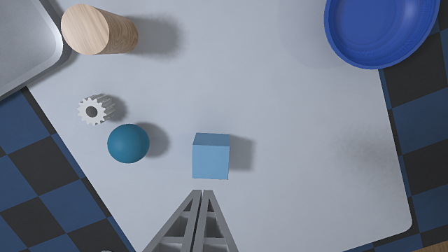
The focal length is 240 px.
[INFO] point column 285, row 208/the cylinder at column 97, row 30 farther from lens: point column 285, row 208
[INFO] the cube at column 211, row 156–the cylinder at column 97, row 30 distance: 13.8 cm
[INFO] the gear at column 101, row 106 distance from lens: 23.3 cm
